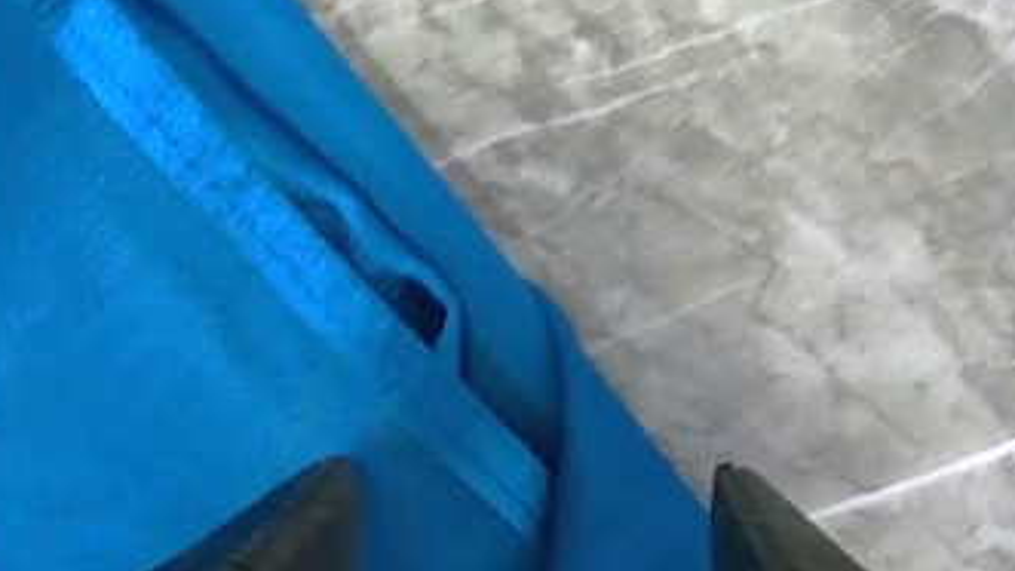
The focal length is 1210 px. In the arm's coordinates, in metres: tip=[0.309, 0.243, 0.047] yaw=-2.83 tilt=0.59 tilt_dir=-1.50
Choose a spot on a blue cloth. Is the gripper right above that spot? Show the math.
Blue cloth: at (38, 207)
Going straight down, the gripper lands at: (515, 456)
Gap right in the picture: about -0.058 m
Gap up in the picture: about 0.035 m
Picture right, in the arm's axes = (cos(yaw), sin(yaw)) = (cos(-2.83), sin(-2.83)) = (-0.952, -0.307)
Picture up, in the arm's axes = (-sin(yaw), cos(yaw)) = (0.307, -0.952)
Move = gap right * picture right + gap up * picture up = -0.058 * (-0.952, -0.307) + 0.035 * (0.307, -0.952) = (0.066, -0.016) m
Target = tip + move = (0.309, 0.243) + (0.066, -0.016) = (0.375, 0.227) m
Length of the move = sqrt(0.066^2 + (-0.016)^2) = 0.068 m
Lined up (within 0.02 m)? 0.068 >= 0.02, so no
